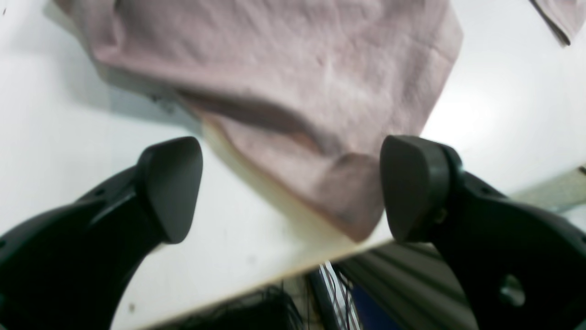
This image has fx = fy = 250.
Depth of the surface at column 58, row 115 from the viewer?
about 11.5 cm

The surface at column 270, row 211 is how far from the camera?
about 11.9 cm

Depth of the surface at column 214, row 255 from the viewer?
about 11.4 cm

Let me know the depth of the surface at column 127, row 82.
about 12.0 cm

What distance separates the surface at column 73, row 85 from the camera?
about 11.7 cm

Give me the depth of the surface at column 261, row 250.
about 11.6 cm

